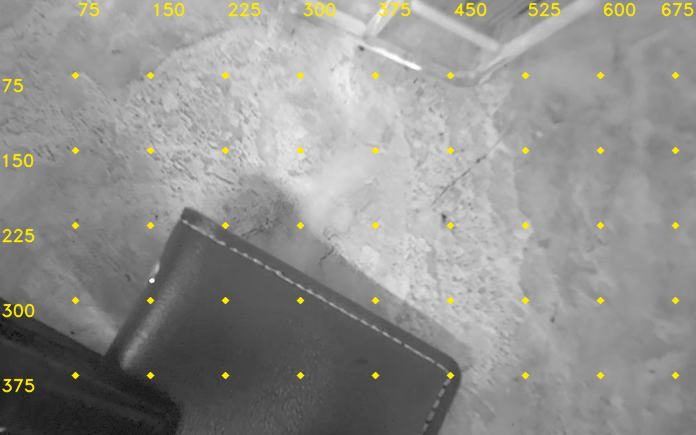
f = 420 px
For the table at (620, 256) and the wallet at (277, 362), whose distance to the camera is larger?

The table.

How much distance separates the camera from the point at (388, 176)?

About 12.1 centimeters.

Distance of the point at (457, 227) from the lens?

About 11.8 centimeters.

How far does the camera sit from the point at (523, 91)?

About 12.7 centimeters.

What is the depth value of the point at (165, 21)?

About 12.9 centimeters.

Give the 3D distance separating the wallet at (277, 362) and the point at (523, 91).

About 9.5 centimeters.

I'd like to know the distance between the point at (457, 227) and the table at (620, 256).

About 4.1 centimeters.

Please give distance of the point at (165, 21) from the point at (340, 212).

About 7.8 centimeters.

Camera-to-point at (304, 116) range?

About 12.4 centimeters.

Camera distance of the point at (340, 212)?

About 11.8 centimeters.

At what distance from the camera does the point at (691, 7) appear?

About 13.3 centimeters.

